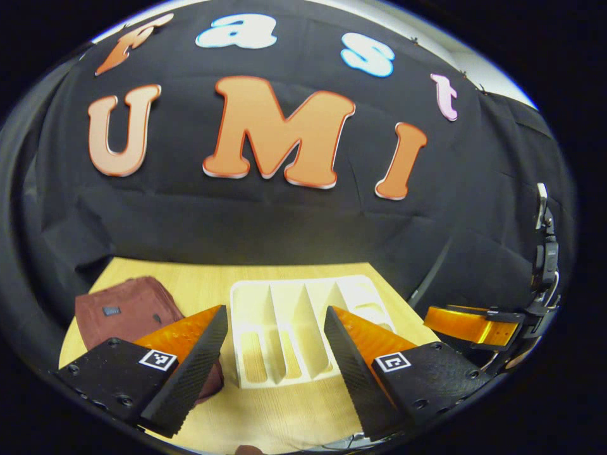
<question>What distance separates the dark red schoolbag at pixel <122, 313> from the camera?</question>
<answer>11.2 in</answer>
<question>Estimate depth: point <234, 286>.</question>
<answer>14.7 in</answer>
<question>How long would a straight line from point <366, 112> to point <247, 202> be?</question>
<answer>17.0 in</answer>
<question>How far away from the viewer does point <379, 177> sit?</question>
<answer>22.0 in</answer>
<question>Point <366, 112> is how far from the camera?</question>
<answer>17.2 in</answer>
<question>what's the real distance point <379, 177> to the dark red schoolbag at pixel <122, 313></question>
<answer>31.6 in</answer>
